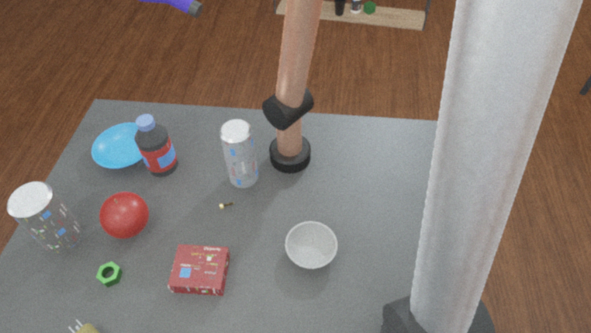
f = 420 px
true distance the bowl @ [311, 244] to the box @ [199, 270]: 7.2 inches
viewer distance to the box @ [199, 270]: 25.8 inches
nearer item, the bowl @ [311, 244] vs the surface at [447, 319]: the surface at [447, 319]
